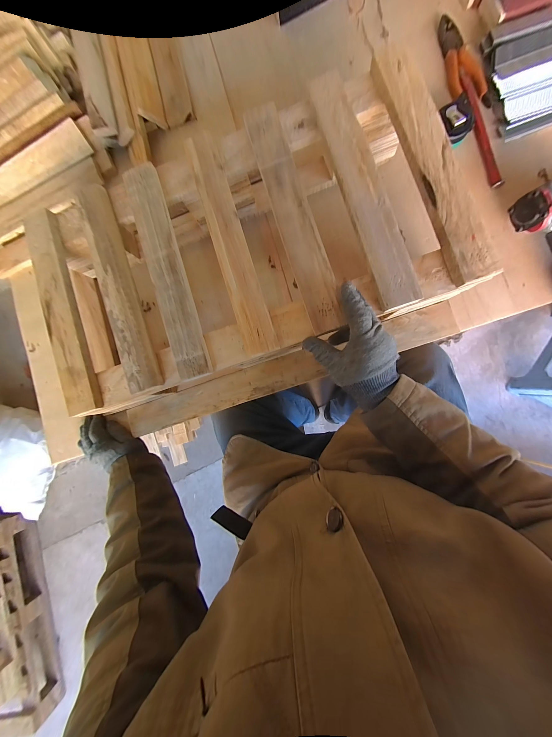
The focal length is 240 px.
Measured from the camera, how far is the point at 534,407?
0.896 m

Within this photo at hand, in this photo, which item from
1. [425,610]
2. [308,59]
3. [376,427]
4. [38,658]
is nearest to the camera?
[425,610]

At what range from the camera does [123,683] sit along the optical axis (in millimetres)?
194

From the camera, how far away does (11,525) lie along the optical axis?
109.6 cm

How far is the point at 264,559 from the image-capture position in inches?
8.87

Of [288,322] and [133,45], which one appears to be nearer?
[288,322]

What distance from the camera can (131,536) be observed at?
35.3 centimetres

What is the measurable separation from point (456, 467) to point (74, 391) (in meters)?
0.529

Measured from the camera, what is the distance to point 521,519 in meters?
0.236

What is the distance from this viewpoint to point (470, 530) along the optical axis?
0.650 ft

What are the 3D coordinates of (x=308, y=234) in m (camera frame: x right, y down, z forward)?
(0.046, -0.188, 0.331)

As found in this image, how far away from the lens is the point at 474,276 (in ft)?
0.995

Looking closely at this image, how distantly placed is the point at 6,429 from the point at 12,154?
1009 mm

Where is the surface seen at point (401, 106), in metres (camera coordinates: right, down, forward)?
(0.171, -0.356, 0.319)

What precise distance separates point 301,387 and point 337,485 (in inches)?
30.28

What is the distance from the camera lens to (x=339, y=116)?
330 millimetres

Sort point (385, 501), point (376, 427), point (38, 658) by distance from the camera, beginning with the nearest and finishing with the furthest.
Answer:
point (385, 501) → point (376, 427) → point (38, 658)

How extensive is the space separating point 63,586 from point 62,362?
145.8 cm

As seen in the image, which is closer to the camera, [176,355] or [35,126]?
[176,355]

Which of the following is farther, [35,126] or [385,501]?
[35,126]

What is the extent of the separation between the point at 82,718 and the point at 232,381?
372 mm

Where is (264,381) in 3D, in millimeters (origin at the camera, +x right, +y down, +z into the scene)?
(-22, 24, 444)

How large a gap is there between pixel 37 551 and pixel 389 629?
5.762 ft
